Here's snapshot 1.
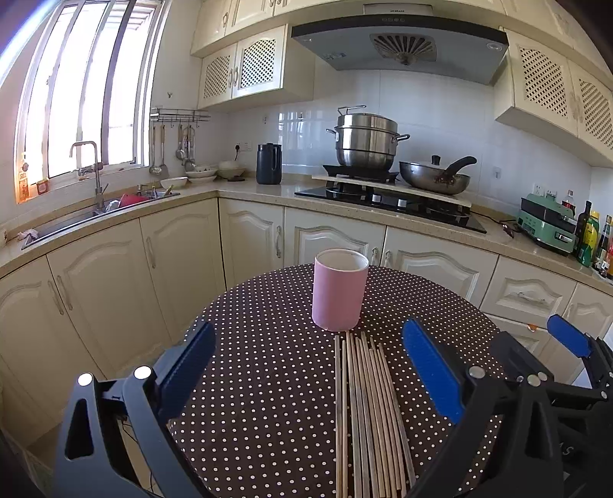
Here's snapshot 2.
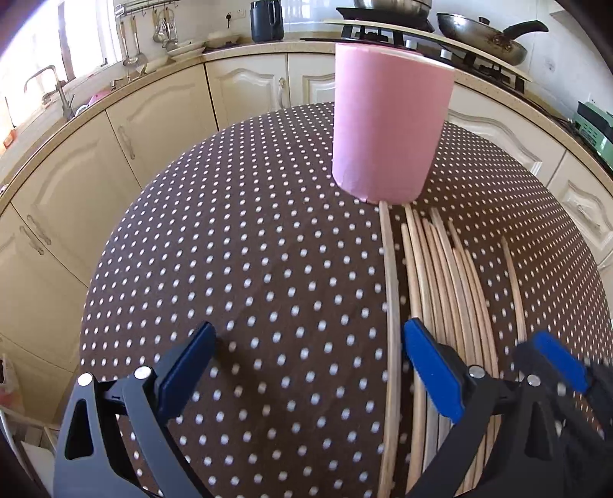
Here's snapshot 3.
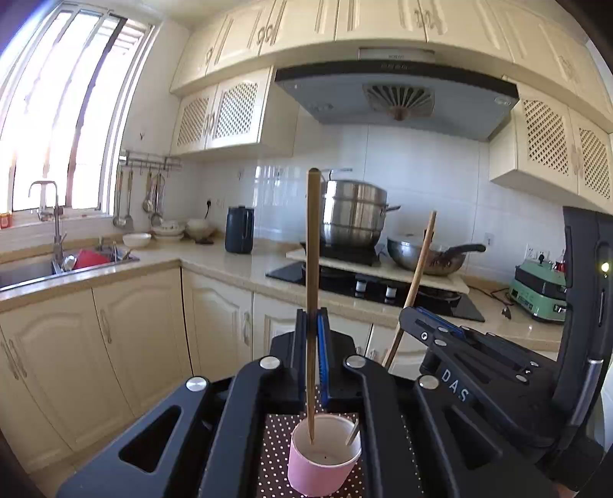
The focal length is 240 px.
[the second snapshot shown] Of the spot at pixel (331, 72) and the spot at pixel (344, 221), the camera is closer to the spot at pixel (344, 221).
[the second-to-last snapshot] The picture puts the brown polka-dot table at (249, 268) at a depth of 0.140m.
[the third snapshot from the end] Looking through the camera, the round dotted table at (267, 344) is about 0.325m away.
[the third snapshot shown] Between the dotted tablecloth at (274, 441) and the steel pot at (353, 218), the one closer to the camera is the dotted tablecloth.
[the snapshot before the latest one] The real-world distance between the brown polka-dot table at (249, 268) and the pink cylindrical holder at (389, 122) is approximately 0.122m.
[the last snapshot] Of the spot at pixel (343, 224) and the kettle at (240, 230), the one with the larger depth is the kettle at (240, 230).
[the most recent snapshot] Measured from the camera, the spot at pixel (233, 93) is 1.007m away.
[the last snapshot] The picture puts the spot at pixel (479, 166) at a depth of 0.881m.
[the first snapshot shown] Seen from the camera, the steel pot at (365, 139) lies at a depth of 0.857m.
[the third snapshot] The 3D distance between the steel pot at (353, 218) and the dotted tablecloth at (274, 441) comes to 0.712m.
